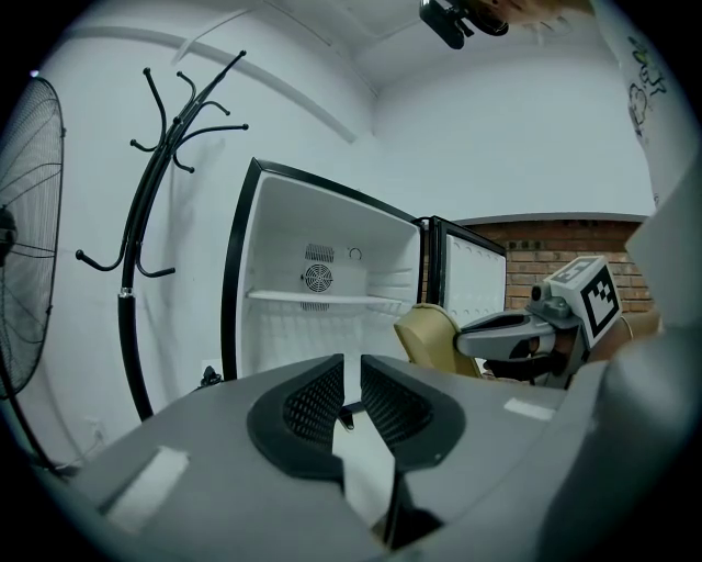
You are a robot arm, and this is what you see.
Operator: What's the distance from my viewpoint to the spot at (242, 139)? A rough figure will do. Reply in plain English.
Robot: From the viewpoint of this photo, the spot at (242, 139) is 21 inches away.
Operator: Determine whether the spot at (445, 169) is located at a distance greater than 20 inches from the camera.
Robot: Yes
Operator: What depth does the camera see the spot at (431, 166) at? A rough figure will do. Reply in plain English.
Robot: Seen from the camera, the spot at (431, 166) lies at a depth of 31 inches.
